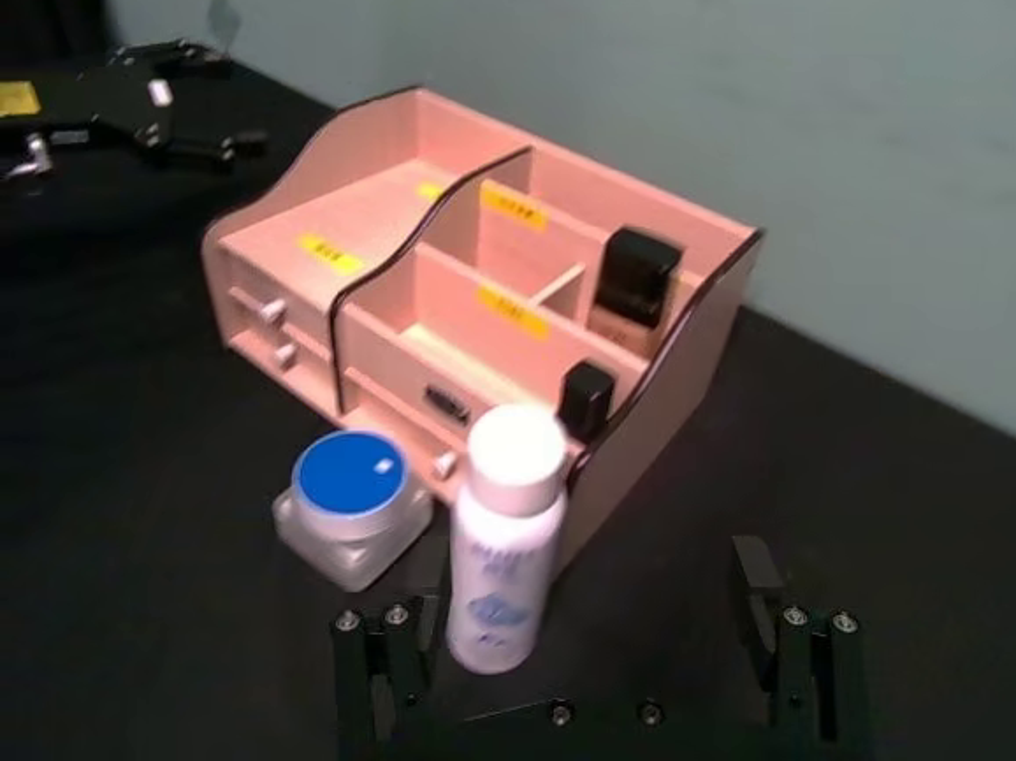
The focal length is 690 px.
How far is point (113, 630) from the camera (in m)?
0.317
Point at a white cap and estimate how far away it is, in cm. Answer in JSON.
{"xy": [517, 443], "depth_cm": 25.0}
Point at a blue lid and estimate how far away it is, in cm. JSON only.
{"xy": [348, 471], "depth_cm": 33.5}
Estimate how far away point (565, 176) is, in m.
0.459
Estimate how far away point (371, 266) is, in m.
0.421
